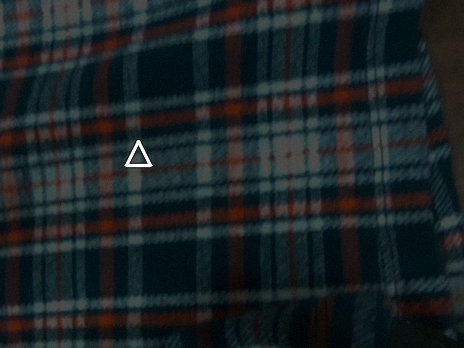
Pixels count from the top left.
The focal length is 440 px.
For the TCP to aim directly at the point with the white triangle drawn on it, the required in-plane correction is 2 centimeters left and 1 centimeter up.
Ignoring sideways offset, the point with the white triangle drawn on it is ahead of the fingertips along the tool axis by 9 centimeters.
